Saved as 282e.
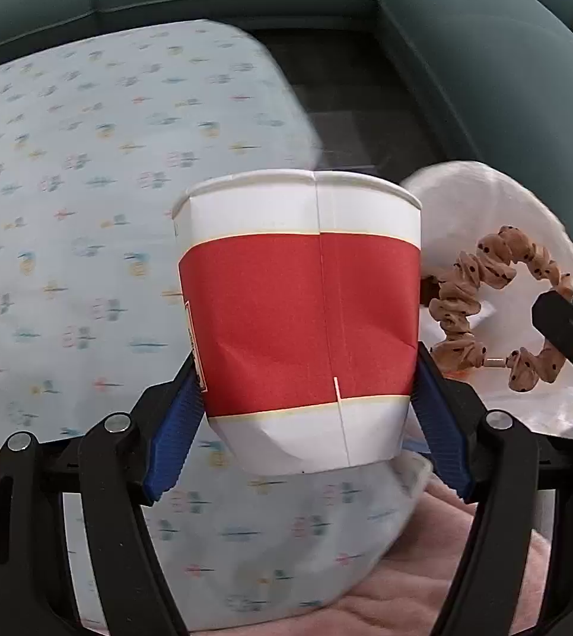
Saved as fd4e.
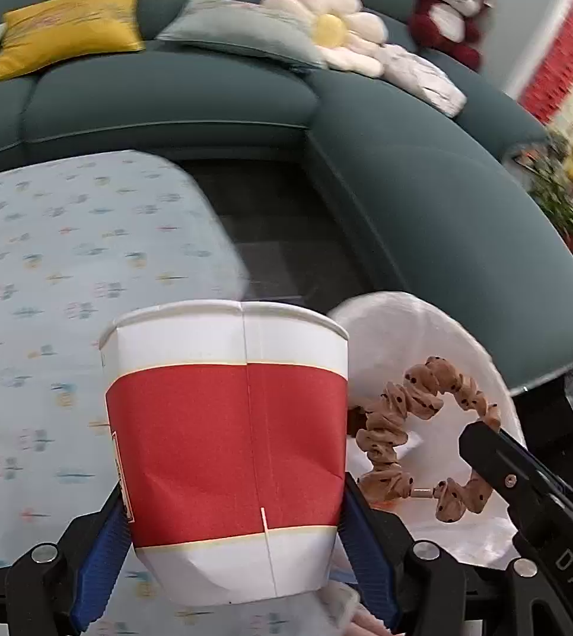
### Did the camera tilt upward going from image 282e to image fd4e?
yes

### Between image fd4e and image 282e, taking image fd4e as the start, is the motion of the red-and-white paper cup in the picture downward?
no

